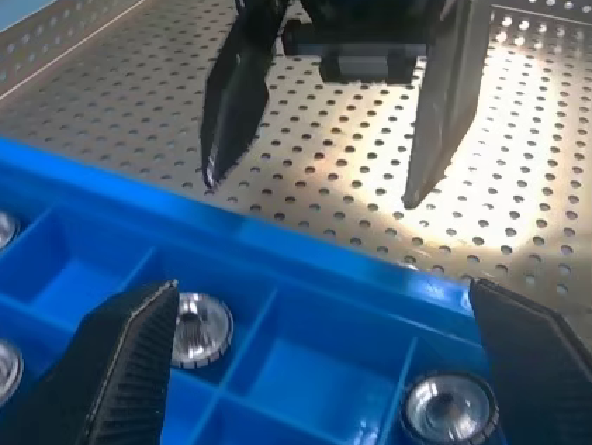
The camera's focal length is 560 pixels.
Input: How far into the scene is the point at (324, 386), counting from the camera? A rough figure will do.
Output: The depth is 22 cm.
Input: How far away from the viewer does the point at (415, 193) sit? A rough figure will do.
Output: Maybe 16 cm.
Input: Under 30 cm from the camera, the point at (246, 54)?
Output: yep
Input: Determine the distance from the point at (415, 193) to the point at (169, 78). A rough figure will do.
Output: It comes to 30 cm.
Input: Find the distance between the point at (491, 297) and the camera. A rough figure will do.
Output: Approximately 10 cm.
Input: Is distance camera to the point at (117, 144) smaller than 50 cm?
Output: yep
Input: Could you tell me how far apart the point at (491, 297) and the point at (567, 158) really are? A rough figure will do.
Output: approx 30 cm
